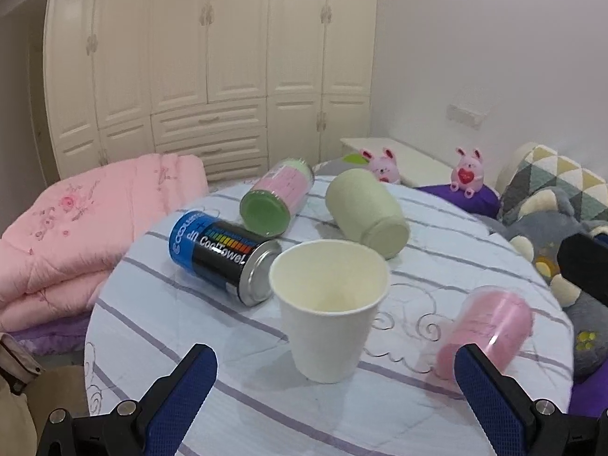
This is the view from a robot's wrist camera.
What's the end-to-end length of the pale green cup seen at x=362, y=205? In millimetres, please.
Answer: 121 mm
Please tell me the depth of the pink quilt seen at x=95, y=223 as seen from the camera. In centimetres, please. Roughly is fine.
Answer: 66 cm
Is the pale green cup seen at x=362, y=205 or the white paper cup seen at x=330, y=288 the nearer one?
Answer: the white paper cup
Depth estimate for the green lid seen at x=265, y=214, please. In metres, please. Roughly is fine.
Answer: 0.33 m
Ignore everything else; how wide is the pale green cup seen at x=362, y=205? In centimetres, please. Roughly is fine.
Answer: 7 cm
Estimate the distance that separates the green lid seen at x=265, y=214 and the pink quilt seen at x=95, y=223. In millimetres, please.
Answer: 735 mm
